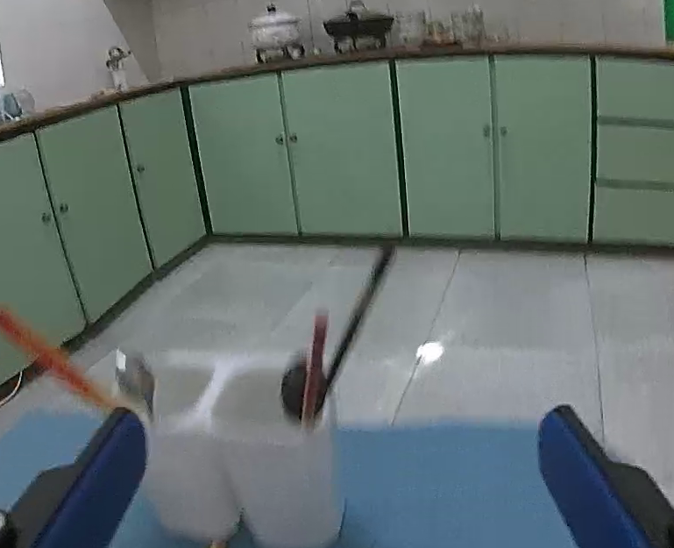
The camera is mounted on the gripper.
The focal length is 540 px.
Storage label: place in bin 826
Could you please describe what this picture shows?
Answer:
A gripper is positioned over a blue surface with a white holder containing utensils, in a room with green cabinets and a shiny pale tiled floor.
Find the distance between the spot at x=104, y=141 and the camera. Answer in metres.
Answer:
1.78
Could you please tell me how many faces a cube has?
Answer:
A cube has six faces.
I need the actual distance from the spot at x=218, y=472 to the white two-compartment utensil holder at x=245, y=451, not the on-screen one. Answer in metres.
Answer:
0.04
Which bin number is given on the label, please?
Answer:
Bin 826
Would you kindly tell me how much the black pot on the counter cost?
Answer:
I'm sorry, but the photo can't tell me what it cost.
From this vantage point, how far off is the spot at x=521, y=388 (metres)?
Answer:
1.26
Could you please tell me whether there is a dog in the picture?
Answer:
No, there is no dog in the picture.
